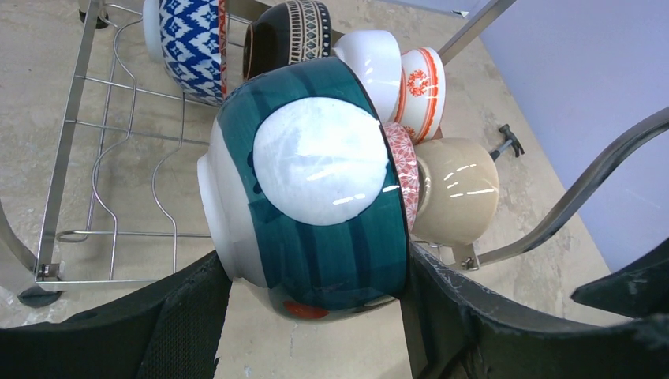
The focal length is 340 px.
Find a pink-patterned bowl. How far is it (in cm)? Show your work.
Pixel: (398, 137)
Opposite edges: (394, 122), (417, 212)
Apparent span = √((417 − 394)² + (212 − 122)²) = 93 px
Actual span ≈ 7.9 cm
Depth = focal length × actual span ÷ apparent span = 340 × 7.9 ÷ 93 = 28.9 cm
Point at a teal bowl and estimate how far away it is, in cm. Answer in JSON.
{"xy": [300, 191], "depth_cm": 10.0}
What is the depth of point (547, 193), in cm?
64.6
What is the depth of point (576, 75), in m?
0.657
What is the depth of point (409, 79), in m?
0.348
